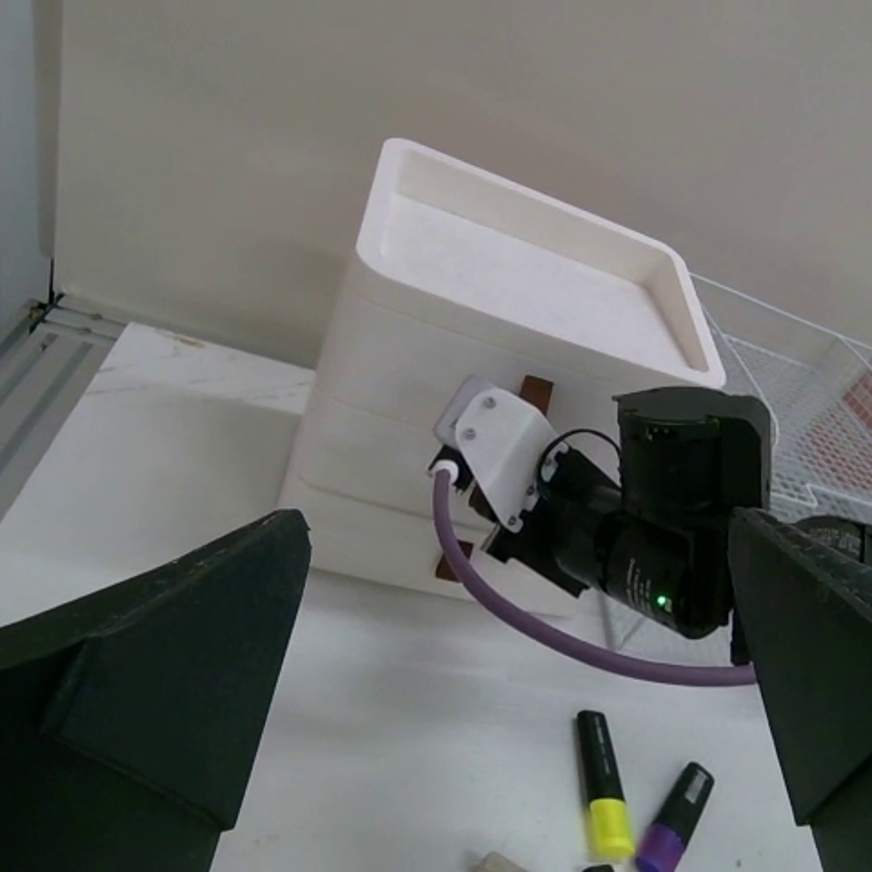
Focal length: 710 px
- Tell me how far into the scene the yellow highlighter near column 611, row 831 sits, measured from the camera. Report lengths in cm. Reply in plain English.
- It's roughly 46.9 cm from the lens.
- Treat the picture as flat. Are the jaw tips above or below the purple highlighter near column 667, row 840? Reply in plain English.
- In the picture, the jaw tips are above the purple highlighter near column 667, row 840.
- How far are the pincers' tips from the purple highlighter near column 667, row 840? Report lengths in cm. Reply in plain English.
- 42.3 cm away.
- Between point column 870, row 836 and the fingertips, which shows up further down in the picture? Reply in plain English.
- In the picture, point column 870, row 836 appears further down.
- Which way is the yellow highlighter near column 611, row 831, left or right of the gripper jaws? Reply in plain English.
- Confirmed: right.
